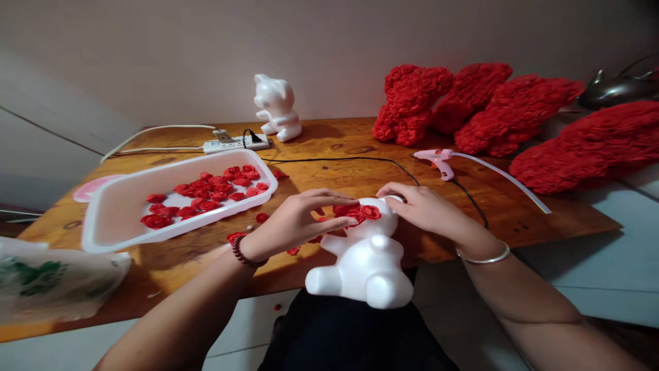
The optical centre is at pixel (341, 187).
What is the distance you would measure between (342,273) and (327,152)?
408 millimetres

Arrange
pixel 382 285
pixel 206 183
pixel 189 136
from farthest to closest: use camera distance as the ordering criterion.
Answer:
pixel 189 136 → pixel 206 183 → pixel 382 285

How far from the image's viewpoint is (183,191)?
1.167ft

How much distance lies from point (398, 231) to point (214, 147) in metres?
0.55

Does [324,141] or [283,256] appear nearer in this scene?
[283,256]

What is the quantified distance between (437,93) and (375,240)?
478mm

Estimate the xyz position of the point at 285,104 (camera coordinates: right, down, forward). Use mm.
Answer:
(-150, -298, 437)

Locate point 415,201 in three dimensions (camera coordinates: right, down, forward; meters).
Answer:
(0.103, 0.026, 0.228)

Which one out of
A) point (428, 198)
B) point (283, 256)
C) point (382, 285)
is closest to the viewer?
point (382, 285)

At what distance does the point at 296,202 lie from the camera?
19.7 centimetres

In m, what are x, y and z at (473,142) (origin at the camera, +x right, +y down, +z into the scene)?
(0.383, -0.173, 0.473)

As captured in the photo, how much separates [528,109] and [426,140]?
0.23 meters

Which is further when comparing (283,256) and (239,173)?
(239,173)

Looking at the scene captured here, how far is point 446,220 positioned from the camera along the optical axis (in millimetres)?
208

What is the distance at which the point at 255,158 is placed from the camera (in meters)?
0.36

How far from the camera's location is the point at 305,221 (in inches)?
7.65

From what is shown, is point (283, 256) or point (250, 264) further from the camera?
point (283, 256)

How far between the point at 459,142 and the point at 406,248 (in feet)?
1.52

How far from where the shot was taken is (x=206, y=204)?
335mm

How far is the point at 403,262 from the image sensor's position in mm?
284

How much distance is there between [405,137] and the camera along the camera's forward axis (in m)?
0.49

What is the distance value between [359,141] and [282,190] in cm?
33.1

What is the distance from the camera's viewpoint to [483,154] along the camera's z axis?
517 millimetres
